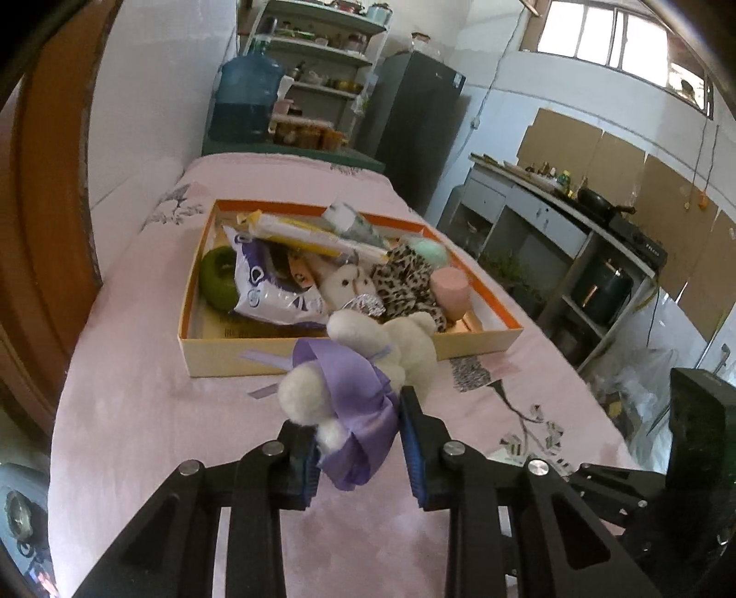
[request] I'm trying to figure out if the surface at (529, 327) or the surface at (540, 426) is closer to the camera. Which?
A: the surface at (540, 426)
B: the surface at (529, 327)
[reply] A
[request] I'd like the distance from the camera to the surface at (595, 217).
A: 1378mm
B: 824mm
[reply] B
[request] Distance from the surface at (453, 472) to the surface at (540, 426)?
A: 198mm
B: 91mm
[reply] A
